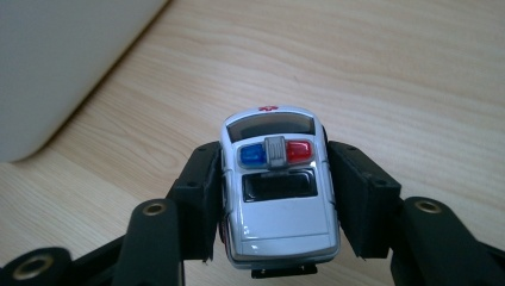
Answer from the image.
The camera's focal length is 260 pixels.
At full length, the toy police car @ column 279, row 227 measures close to 5.5 cm.
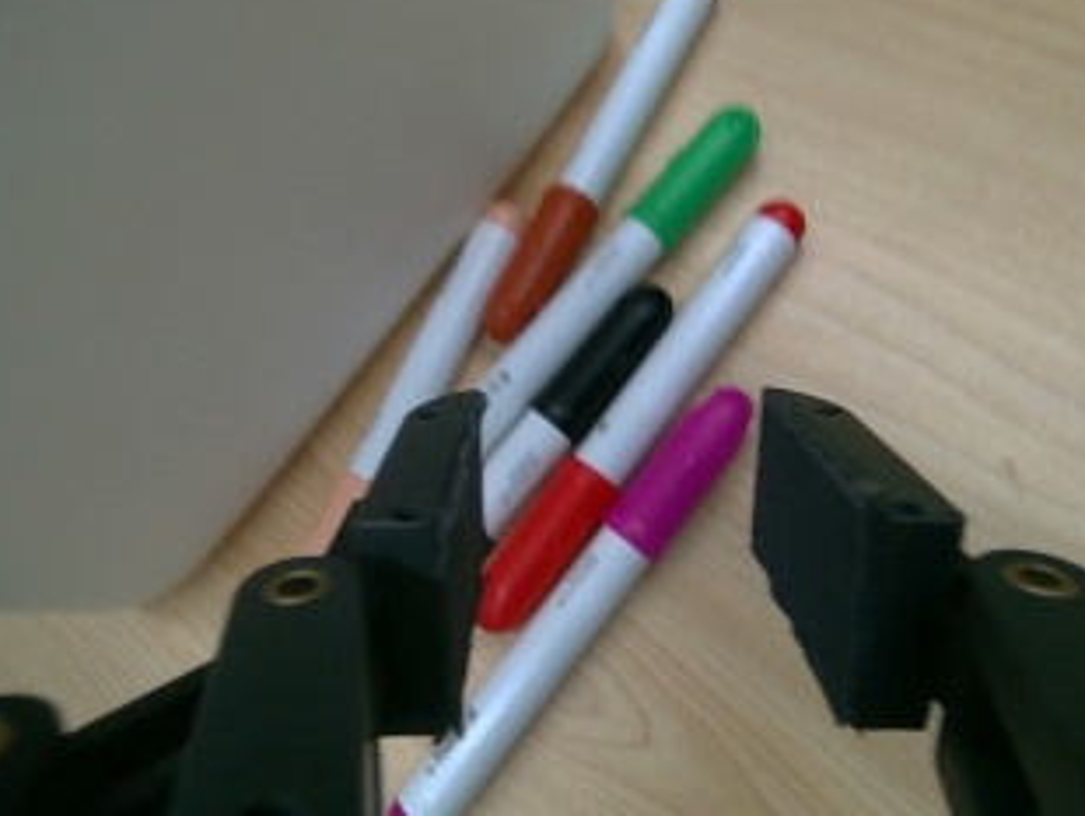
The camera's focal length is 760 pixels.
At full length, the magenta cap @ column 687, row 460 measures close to 4.5 cm.
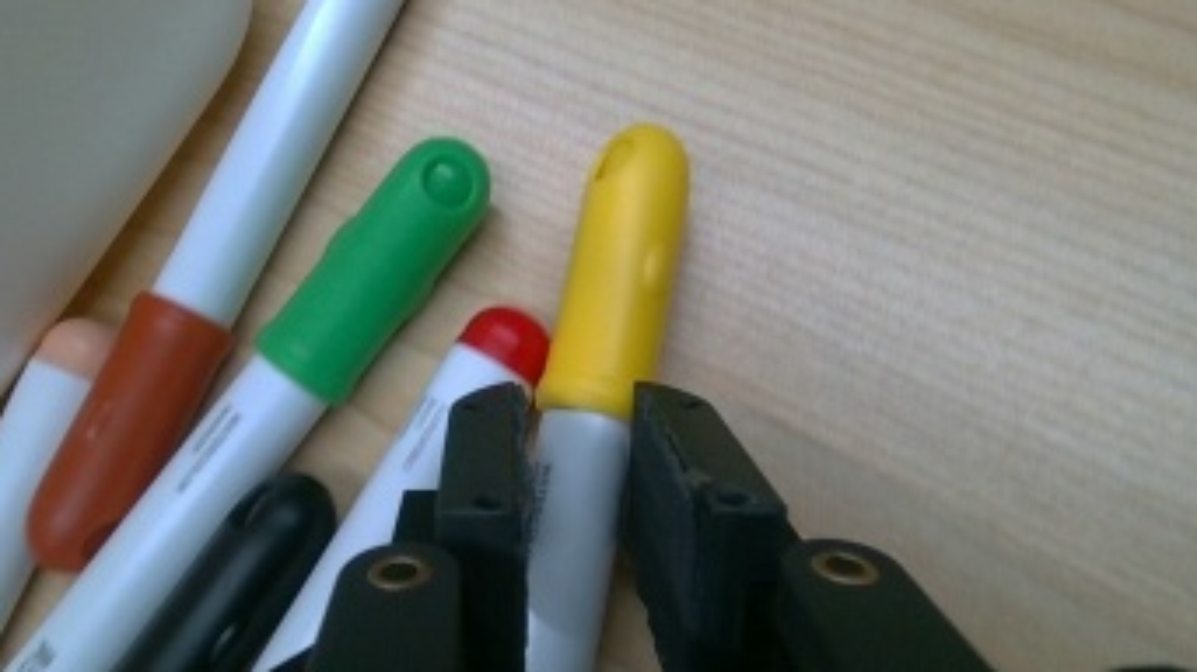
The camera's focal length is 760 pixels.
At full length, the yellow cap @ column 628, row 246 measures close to 3.7 cm.
